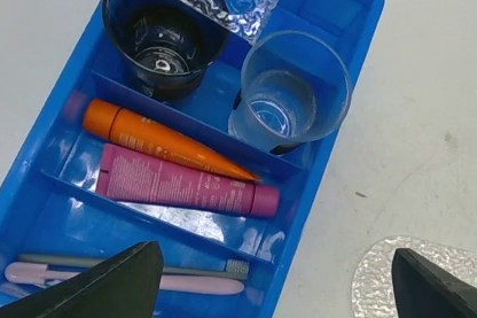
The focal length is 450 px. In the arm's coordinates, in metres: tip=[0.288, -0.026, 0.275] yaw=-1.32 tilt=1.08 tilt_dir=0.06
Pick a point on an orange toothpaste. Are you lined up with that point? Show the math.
Orange toothpaste: at (107, 121)
Spot straight below the gripper: (191, 268)
Error right in the image ~ -0.073 m
Error up in the image ~ 0.113 m
Image right, in the arm's axes = (cos(yaw), sin(yaw)) = (cos(-1.32), sin(-1.32)) = (0.248, -0.969)
Image up, in the arm's axes = (-sin(yaw), cos(yaw)) = (0.969, 0.248)
Move = error right * image right + error up * image up = -0.073 * (0.248, -0.969) + 0.113 * (0.969, 0.248) = (0.091, 0.099) m
Target = tip + move = (0.288, -0.026) + (0.091, 0.099) = (0.379, 0.073) m
Distance to move = sqrt(0.091**2 + 0.099**2) = 0.134 m
Lined up (within 0.02 m)? 0.134 >= 0.02, so no
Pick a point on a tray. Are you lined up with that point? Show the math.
Tray: at (46, 209)
Spot straight below the gripper: (191, 268)
Error right in the image ~ -0.116 m
Error up in the image ~ 0.045 m
Image right, in the arm's axes = (cos(yaw), sin(yaw)) = (cos(-1.32), sin(-1.32)) = (0.248, -0.969)
Image up, in the arm's axes = (-sin(yaw), cos(yaw)) = (0.969, 0.248)
Move = error right * image right + error up * image up = -0.116 * (0.248, -0.969) + 0.045 * (0.969, 0.248) = (0.015, 0.124) m
Target = tip + move = (0.288, -0.026) + (0.015, 0.124) = (0.303, 0.098) m
Distance to move = sqrt(0.015**2 + 0.124**2) = 0.125 m
Lined up (within 0.02 m)? 0.125 >= 0.02, so no
